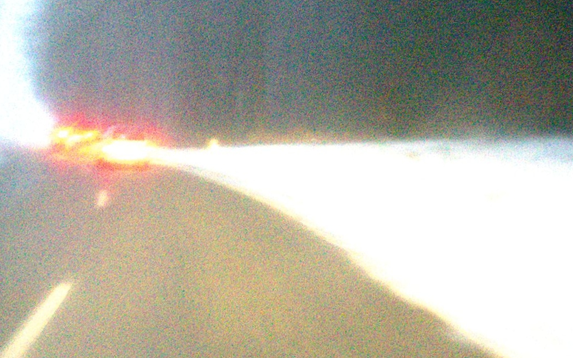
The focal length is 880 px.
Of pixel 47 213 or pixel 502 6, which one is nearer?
pixel 47 213

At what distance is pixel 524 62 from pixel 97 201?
28.5 feet

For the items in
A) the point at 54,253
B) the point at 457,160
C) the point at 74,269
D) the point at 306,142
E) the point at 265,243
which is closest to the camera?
the point at 74,269

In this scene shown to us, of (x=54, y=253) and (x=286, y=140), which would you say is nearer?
(x=54, y=253)

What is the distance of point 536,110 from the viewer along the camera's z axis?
16661 mm

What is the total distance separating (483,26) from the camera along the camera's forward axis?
19.3 m

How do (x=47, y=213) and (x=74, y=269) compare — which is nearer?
(x=74, y=269)

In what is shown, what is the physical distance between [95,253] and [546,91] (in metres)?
9.87

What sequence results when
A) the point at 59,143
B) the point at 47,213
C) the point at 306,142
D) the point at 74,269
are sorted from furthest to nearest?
the point at 59,143, the point at 306,142, the point at 47,213, the point at 74,269

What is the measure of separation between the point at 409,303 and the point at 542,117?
9.67 meters

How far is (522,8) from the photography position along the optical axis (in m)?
17.9

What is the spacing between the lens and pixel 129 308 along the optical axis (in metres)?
7.04

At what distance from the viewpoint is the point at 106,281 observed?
8.27m

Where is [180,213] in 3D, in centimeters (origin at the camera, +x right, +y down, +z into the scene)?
(-176, 54, 1456)

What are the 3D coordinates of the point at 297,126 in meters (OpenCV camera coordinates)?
(0.44, -1.99, 34.55)

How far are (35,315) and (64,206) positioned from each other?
27.4 feet

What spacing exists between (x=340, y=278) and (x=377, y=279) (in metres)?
0.35

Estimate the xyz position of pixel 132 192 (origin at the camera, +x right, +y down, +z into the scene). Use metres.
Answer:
(-3.27, 0.27, 18.60)

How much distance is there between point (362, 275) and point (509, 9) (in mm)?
10985

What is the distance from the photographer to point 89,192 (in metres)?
18.3

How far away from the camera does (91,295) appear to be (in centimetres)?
756

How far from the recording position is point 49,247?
34.2 feet

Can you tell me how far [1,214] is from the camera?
1375 centimetres
